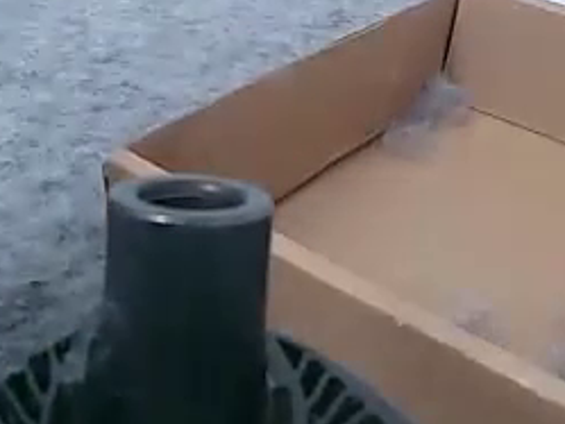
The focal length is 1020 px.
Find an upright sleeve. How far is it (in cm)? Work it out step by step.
Location: (182, 314)
Edge pixels: (90, 344), (263, 349)
Apparent size = √((263 - 90)² + (349 - 344)²) = 173 px
Physical size ≈ 1.9 cm
Depth = focal length · physical size / apparent size = 1020 · 1.9 / 173 = 11.2 cm
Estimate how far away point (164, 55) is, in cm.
37.4
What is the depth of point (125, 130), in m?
0.315
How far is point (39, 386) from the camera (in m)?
0.110
